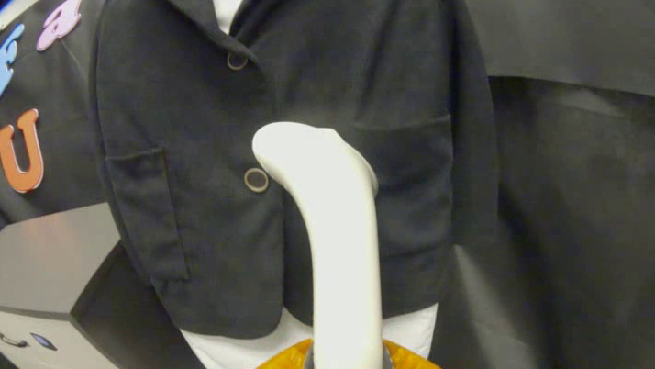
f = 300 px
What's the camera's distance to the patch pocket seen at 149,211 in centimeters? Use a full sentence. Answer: Seen from the camera, the patch pocket seen at 149,211 lies at a depth of 24.8 cm.
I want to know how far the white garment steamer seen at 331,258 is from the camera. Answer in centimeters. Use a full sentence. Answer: Along the camera's viewing axis, the white garment steamer seen at 331,258 is 12.7 cm out.
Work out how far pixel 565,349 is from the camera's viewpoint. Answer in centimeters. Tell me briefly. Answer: Pixel 565,349 lies at roughly 39.7 cm from the camera.
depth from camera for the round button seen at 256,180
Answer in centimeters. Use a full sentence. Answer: The round button seen at 256,180 appears at a camera distance of 24.8 cm.
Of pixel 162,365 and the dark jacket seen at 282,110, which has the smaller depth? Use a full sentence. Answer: Out of pixel 162,365 and the dark jacket seen at 282,110, closest to the camera is the dark jacket seen at 282,110.
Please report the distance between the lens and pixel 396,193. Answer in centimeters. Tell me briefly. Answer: The distance from the camera to pixel 396,193 is 26.0 cm.
